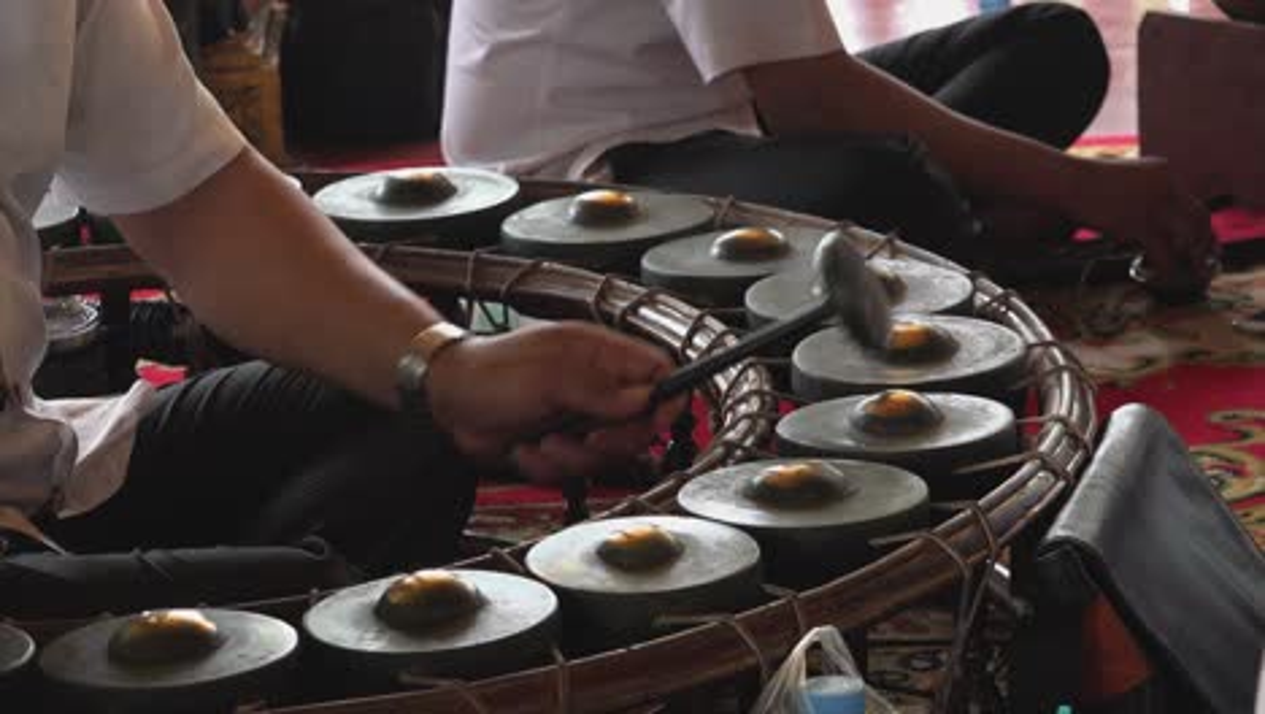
Sanity check: how long is the gong rim located at column 444, row 642 really? Tell me briefly.
Around 0.14m, longest side.
Determine whether the gong rim located at column 444, row 642 or the wristwatch is closer to the camera. Tell me briefly.
the gong rim
